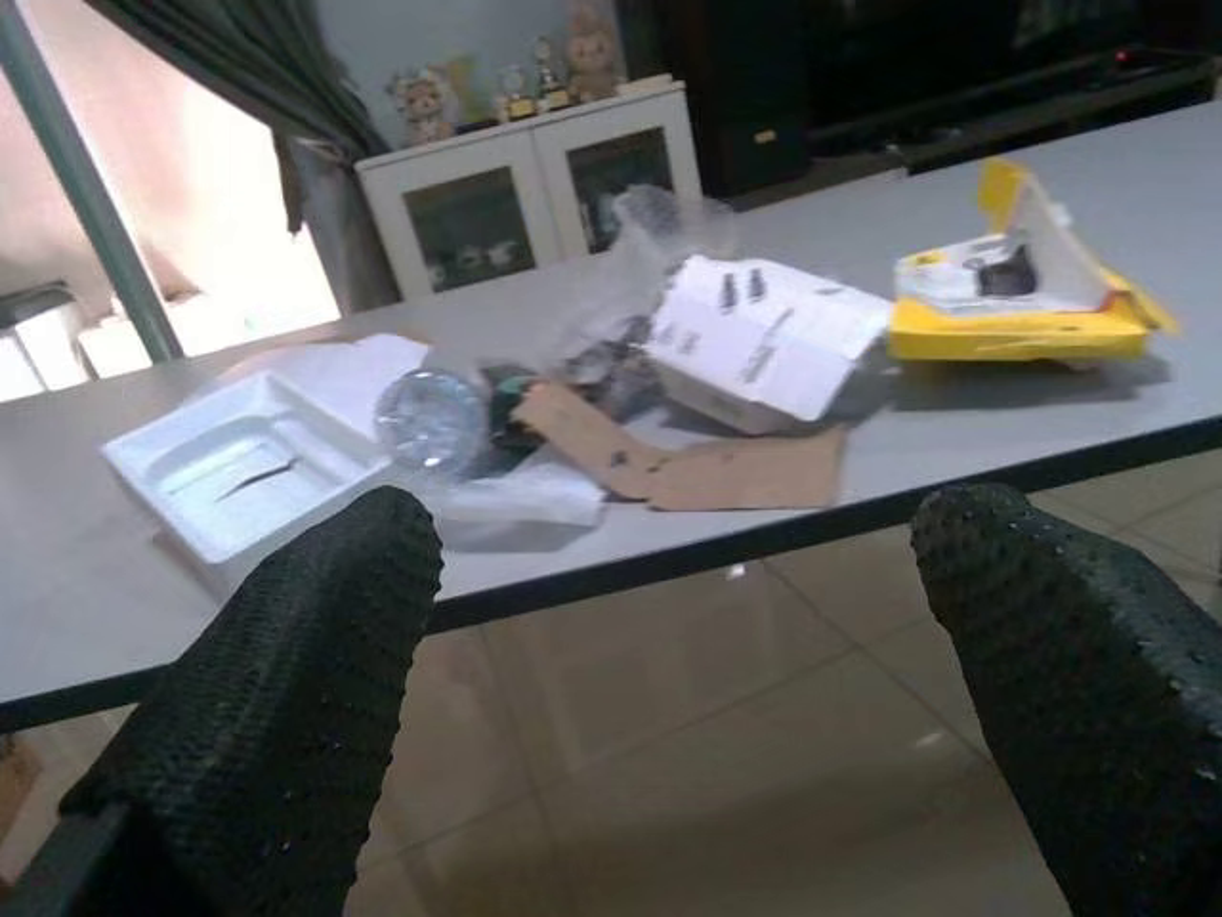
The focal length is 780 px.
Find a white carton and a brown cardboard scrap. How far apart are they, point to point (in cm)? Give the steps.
White carton: pixel (757, 342), depth ≈ 40.3 cm
Brown cardboard scrap: pixel (736, 472), depth ≈ 37.2 cm
Gap in the image plane ≈ 6.8 cm
Depth gap = 40.3 - 37.2 = 3.1 cm
Distance = √(gap in the image plane² + depth gap²) = √(6.8² + 3.1²) = 7.5 cm
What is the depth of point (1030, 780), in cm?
7.8
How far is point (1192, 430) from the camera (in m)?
0.337
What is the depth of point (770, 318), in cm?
40.8
